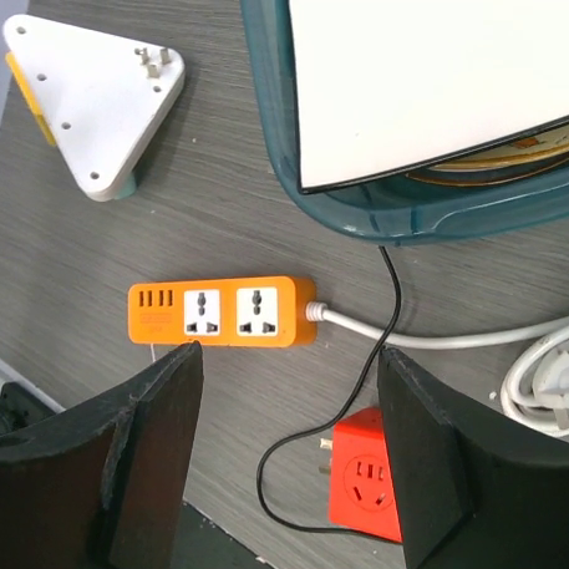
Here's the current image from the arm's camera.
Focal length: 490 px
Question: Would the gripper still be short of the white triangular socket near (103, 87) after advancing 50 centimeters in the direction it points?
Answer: No.

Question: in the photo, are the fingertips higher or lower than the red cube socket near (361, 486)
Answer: Higher.

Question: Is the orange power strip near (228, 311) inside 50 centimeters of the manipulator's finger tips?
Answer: Yes.

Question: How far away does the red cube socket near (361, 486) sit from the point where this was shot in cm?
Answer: 27.1 centimeters.

